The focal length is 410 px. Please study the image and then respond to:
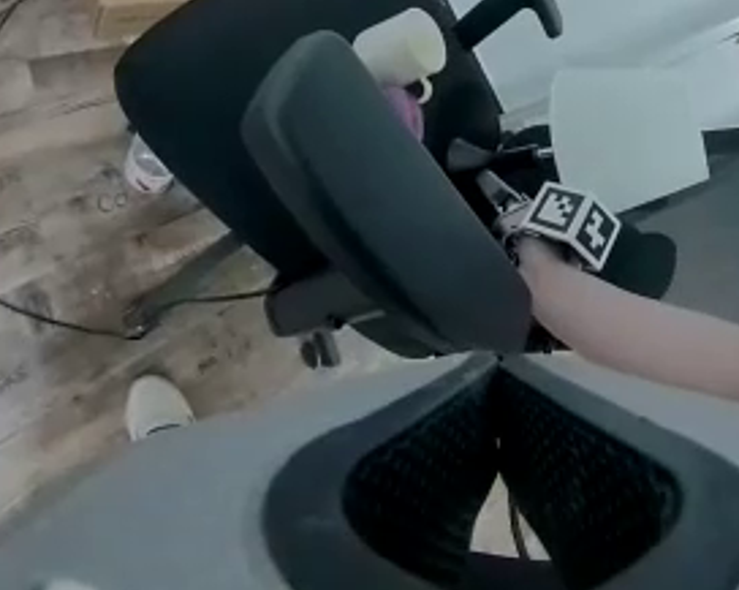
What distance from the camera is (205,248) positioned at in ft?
2.760

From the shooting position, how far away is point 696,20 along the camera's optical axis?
30.87 inches

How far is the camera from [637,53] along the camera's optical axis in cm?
96.2

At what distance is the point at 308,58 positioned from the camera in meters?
0.170

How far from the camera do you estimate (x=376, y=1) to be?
47.3cm

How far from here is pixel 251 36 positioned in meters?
0.370

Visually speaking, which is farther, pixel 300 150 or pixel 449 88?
pixel 449 88

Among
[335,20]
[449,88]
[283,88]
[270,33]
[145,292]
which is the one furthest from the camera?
[145,292]

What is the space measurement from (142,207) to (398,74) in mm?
584

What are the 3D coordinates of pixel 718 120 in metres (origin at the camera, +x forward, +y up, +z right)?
(0.869, 0.465, 1.042)

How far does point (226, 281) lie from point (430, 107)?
21.08 inches

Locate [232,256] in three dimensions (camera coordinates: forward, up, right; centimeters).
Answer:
(86.2, 6.7, -27.7)

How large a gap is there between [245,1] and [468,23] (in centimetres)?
38.9

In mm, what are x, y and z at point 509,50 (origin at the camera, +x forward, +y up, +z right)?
(1240, 870, 478)

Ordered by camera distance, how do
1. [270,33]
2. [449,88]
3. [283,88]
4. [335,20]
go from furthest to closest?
[449,88]
[335,20]
[270,33]
[283,88]

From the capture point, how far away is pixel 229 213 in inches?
15.09

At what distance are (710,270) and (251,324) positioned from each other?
0.854 metres

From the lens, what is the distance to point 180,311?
0.824 meters

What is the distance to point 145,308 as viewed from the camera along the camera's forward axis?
769 mm

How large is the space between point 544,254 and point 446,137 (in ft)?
0.864

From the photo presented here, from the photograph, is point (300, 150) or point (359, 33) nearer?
point (300, 150)

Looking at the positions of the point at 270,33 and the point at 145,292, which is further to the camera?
the point at 145,292

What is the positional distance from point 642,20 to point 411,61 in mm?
1078
